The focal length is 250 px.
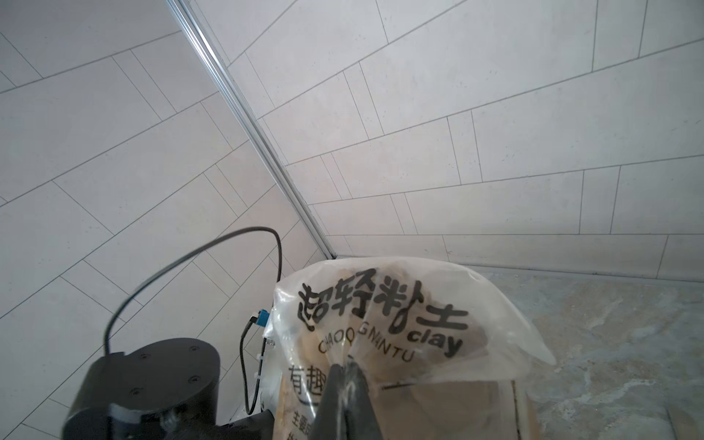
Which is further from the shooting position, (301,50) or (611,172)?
(301,50)

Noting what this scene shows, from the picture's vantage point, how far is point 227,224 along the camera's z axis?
0.638m

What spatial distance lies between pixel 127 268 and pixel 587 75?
798 millimetres

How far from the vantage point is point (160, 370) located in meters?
0.148

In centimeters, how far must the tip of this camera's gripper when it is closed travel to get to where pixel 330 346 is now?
1.1

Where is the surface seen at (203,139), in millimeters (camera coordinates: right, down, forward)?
(-322, -220, 589)

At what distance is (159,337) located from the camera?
0.536 meters

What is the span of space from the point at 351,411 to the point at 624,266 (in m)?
0.617

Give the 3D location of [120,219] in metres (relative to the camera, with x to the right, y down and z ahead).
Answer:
(-0.430, -0.036, 0.488)

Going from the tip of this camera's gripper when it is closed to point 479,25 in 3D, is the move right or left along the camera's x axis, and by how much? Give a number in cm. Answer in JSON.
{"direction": "right", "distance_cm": 19.1}

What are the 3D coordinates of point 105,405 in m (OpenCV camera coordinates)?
(-0.119, 0.079, 0.125)

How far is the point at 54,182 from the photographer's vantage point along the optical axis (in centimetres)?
42.5

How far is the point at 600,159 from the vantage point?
0.361m

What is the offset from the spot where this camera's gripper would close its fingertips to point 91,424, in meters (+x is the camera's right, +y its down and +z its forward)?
(-0.125, 0.038, 0.030)

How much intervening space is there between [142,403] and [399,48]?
1.619 feet

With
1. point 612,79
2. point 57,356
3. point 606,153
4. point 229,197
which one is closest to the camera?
point 612,79

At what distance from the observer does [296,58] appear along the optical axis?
493 mm

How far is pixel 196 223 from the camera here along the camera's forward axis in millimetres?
585

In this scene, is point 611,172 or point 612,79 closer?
point 612,79

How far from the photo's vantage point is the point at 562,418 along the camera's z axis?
0.337 metres

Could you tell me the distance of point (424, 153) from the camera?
48.6 centimetres

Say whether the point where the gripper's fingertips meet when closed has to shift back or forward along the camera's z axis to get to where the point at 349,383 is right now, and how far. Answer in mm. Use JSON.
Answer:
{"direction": "back", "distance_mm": 19}

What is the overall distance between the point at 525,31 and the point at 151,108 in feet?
2.171

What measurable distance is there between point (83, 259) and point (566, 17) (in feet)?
2.623

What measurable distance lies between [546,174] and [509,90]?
14.6 cm

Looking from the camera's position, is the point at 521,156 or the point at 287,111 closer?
the point at 521,156

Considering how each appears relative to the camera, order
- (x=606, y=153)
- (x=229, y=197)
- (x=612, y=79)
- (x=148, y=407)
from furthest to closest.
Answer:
(x=229, y=197) > (x=606, y=153) > (x=612, y=79) > (x=148, y=407)
